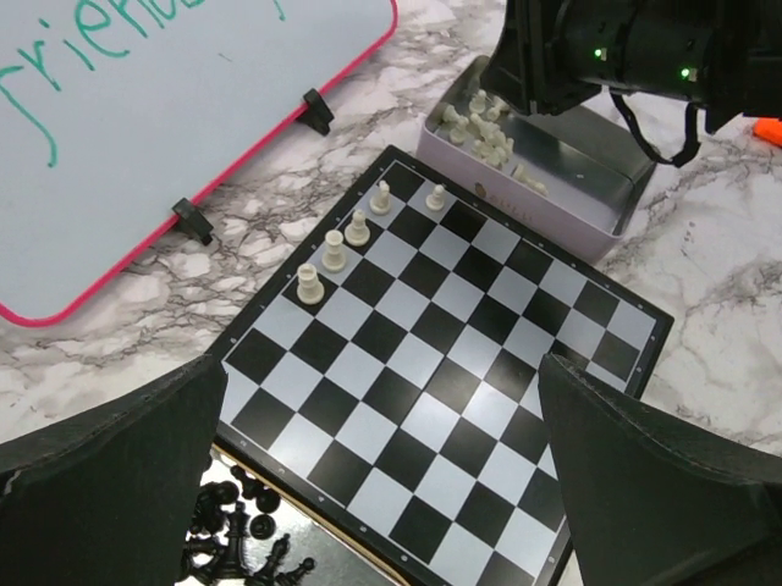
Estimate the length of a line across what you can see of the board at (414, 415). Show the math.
True size ≈ 27.6 cm
Opposite edges: (342, 533), (529, 231)
Size in the image = √((529 - 342)² + (533 - 231)²) = 355 px
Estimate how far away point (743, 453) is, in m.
0.079
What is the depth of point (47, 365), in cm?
36.9
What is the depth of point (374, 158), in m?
0.479
